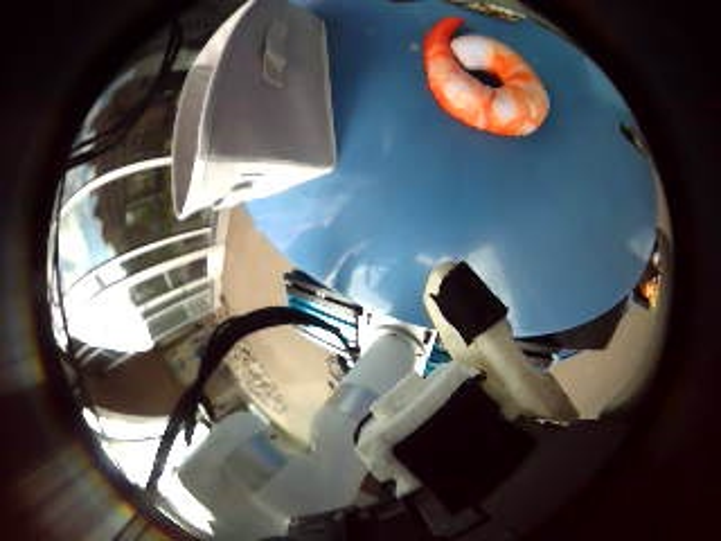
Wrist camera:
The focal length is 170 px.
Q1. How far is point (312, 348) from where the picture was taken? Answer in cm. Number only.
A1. 185.3

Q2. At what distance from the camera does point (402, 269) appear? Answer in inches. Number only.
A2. 7.8

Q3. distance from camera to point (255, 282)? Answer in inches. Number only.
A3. 80.5

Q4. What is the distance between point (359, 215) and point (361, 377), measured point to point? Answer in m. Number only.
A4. 0.215

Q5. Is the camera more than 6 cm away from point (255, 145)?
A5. yes

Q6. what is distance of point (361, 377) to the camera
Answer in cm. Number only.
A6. 20.9

